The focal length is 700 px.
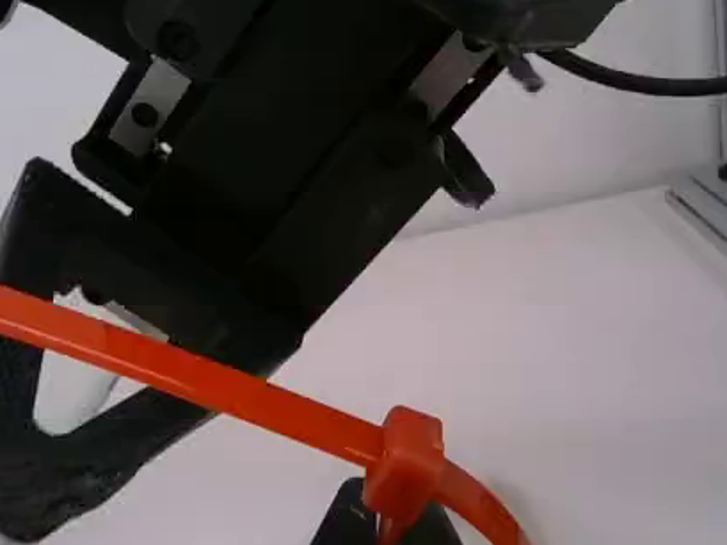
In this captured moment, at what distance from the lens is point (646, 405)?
53.1cm

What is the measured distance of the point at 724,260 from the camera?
2.282 ft

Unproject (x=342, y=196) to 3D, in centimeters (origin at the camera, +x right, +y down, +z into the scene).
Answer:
(-0.4, -1.6, 14.4)

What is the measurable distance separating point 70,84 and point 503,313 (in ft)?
1.912

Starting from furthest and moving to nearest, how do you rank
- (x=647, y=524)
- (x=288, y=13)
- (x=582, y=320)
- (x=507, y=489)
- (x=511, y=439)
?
(x=582, y=320), (x=511, y=439), (x=507, y=489), (x=647, y=524), (x=288, y=13)

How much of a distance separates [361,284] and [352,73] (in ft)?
2.363

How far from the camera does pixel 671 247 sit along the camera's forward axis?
749mm

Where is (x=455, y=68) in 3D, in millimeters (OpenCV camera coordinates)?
(19, -42, 140)

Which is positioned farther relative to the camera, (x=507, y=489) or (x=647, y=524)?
(x=507, y=489)

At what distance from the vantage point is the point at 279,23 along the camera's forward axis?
134mm

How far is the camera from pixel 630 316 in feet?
2.119

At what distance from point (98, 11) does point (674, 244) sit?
2.392ft

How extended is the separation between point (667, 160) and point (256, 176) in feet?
2.824

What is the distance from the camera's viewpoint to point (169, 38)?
0.133 metres

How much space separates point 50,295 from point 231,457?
51.1 centimetres

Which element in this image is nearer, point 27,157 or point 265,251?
point 265,251

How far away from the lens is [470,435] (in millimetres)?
551

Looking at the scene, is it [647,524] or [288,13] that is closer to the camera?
[288,13]

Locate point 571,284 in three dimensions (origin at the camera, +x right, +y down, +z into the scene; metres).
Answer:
(0.220, 0.013, 0.727)

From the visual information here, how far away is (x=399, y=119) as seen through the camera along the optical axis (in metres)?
0.136

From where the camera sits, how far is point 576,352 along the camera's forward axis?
2.022ft

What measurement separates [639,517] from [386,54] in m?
0.400

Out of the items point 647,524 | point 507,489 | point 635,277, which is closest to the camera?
point 647,524
